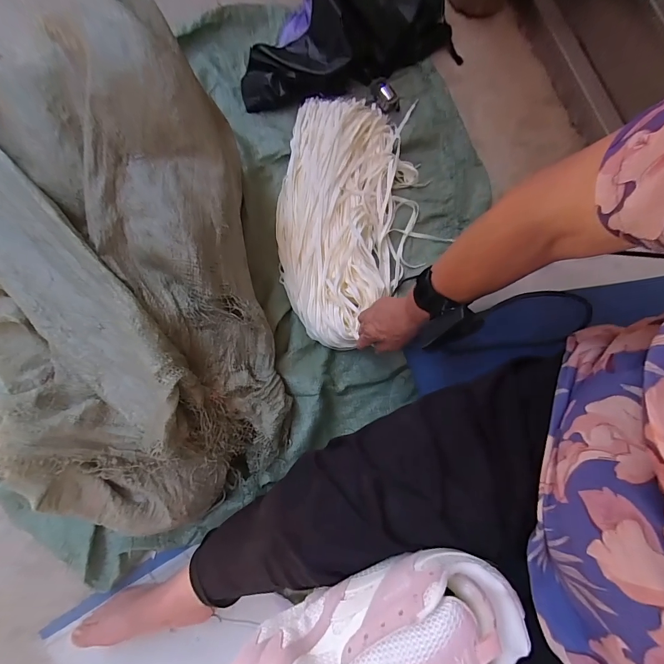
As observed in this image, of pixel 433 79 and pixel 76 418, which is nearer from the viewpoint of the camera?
pixel 76 418

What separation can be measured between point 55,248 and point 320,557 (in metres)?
0.492

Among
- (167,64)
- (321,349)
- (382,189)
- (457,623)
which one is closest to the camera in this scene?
(457,623)

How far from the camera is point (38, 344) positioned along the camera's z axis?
0.472 metres

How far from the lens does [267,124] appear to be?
83.7 centimetres

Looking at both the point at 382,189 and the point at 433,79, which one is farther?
the point at 433,79

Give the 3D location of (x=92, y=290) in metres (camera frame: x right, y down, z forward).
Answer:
(-0.306, -0.051, 0.461)

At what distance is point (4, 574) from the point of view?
1.776 ft

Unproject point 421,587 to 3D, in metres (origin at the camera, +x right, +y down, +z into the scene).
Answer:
(0.070, 0.201, 0.267)

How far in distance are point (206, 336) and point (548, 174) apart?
44.9 centimetres

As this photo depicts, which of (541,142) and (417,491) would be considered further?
(541,142)

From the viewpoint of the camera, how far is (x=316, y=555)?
318 mm

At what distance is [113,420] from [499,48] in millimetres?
1164

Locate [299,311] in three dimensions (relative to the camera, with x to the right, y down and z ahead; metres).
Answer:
(-0.062, -0.034, 0.686)

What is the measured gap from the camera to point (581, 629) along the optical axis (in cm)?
26.6

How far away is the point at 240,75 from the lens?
0.855 metres

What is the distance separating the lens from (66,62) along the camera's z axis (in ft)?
1.598

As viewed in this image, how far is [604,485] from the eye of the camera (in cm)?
23.8

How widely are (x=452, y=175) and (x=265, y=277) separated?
468 mm

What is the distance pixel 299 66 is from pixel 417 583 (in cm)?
96.6

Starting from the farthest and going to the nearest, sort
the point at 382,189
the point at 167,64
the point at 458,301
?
the point at 382,189, the point at 167,64, the point at 458,301

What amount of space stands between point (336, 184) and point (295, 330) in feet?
0.992

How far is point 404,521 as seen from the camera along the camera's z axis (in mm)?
306
